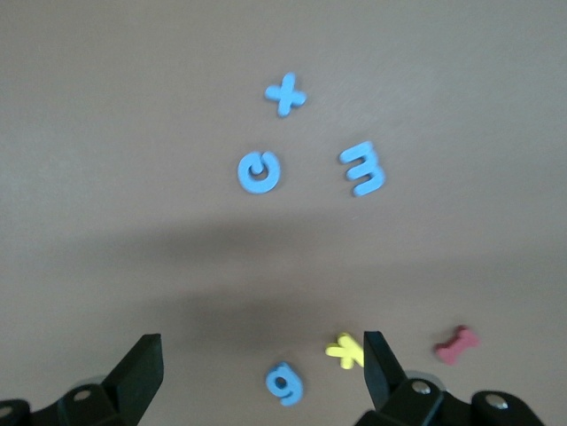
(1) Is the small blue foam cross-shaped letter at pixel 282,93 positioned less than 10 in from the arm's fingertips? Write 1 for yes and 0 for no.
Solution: 1
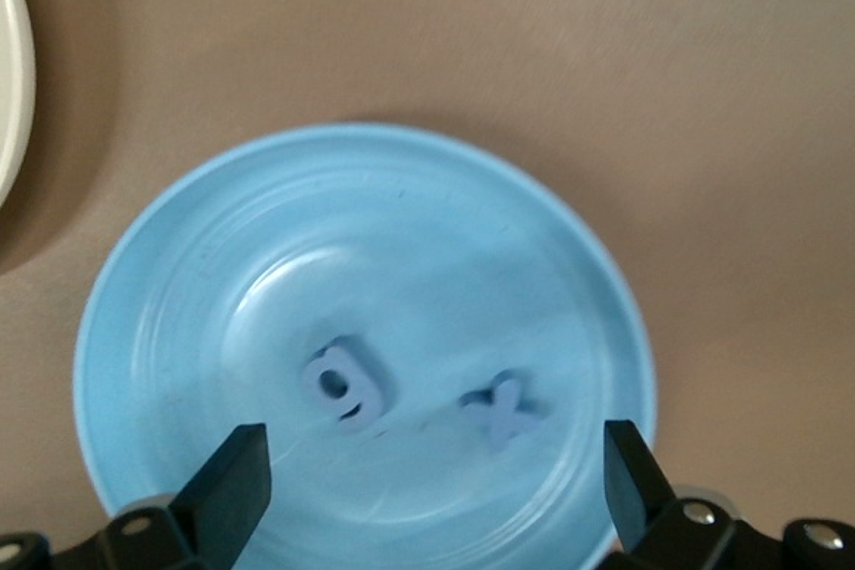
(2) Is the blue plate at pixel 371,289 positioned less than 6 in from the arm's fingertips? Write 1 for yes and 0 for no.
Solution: 1
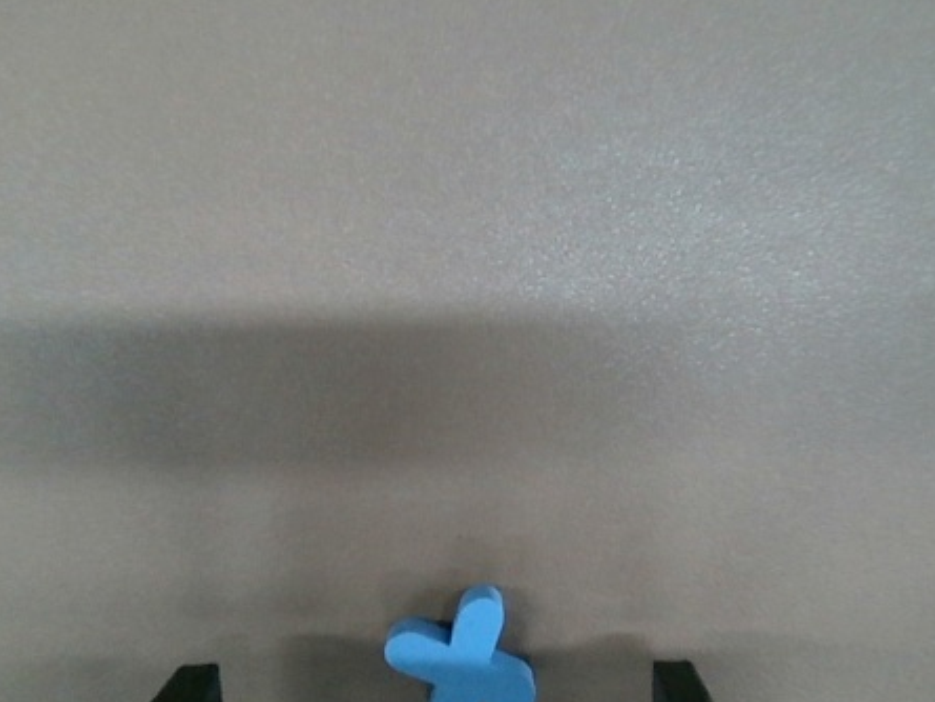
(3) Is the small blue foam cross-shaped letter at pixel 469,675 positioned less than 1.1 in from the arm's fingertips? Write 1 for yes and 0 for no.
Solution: 1
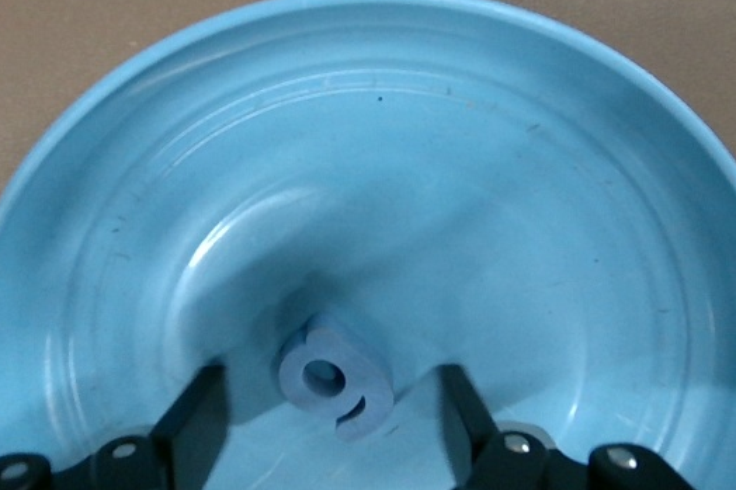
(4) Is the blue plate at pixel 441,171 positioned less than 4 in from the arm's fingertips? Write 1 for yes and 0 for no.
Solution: 1
